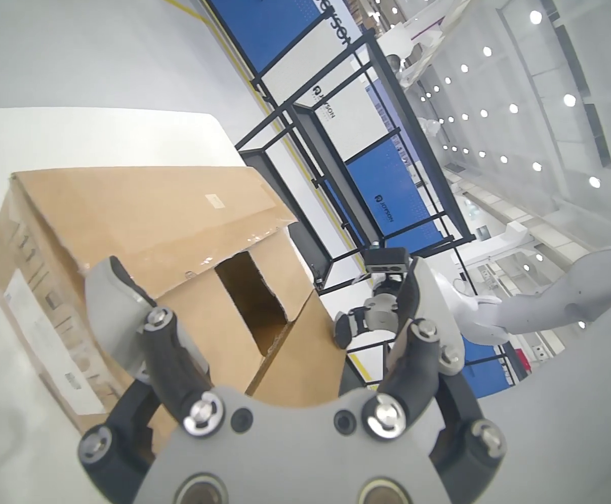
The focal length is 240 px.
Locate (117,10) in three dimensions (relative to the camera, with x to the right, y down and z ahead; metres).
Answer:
(-1.261, -1.627, 1.391)

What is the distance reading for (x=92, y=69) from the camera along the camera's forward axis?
3.545ft

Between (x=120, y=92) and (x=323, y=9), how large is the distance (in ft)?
7.810

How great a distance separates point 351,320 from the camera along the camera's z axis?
40.7 cm

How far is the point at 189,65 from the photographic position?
1.842 meters

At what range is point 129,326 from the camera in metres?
0.074

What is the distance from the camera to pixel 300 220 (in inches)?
55.00

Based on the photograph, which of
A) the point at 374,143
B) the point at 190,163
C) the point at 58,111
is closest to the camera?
the point at 58,111

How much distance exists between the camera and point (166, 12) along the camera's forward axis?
6.164 feet

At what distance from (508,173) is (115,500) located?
7.471 m

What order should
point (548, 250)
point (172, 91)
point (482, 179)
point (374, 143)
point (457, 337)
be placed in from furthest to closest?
point (482, 179), point (548, 250), point (374, 143), point (172, 91), point (457, 337)

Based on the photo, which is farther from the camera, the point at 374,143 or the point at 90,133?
the point at 374,143

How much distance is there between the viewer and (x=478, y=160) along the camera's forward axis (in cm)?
604.7

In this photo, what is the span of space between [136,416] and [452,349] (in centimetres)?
10.6

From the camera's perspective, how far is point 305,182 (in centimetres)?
292.0

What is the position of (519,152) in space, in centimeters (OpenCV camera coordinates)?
(447.5, -207.4, 496.5)

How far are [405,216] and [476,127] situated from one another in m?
4.668

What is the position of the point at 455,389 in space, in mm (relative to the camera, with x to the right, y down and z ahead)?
(47, 43, 75)

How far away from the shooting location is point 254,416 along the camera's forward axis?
58 mm

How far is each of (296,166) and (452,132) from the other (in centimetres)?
519.6

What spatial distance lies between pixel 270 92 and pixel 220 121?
1.288 metres

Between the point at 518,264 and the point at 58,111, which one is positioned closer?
the point at 58,111

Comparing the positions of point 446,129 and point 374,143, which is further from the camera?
point 446,129
